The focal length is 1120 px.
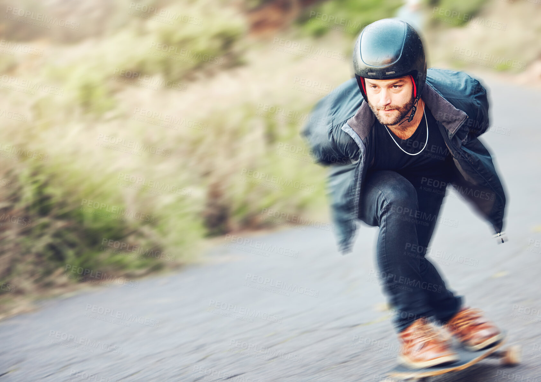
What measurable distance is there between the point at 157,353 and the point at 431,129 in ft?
8.15

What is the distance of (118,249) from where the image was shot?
9711mm

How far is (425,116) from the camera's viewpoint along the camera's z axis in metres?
5.04

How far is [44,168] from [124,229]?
0.92m

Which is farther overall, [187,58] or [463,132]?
[187,58]

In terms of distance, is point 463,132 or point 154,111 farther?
point 154,111

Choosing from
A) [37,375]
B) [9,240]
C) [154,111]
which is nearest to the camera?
[37,375]

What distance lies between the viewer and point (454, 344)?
5.46 m

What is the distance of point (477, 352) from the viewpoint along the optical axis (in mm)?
5145

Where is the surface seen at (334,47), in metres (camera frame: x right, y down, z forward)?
(1.53, -3.43, 26.80)

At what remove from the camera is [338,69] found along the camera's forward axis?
19078 millimetres

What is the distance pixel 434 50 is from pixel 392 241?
2588 centimetres

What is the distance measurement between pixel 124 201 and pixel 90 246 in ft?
2.22

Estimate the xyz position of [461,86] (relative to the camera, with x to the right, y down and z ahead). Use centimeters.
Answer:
(87, -48, 511)

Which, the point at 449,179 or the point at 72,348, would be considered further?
the point at 72,348

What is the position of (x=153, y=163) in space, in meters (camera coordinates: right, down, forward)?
(-1.17, -0.28, 11.20)

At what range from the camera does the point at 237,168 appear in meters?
12.3

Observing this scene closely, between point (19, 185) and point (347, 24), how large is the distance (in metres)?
21.7

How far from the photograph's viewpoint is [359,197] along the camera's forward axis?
5.05m

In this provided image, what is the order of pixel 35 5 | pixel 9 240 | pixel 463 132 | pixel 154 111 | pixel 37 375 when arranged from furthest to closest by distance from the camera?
pixel 35 5, pixel 154 111, pixel 9 240, pixel 37 375, pixel 463 132

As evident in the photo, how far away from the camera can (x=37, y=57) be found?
14742 millimetres

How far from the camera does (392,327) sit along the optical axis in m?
6.69

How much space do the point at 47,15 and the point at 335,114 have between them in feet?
52.6
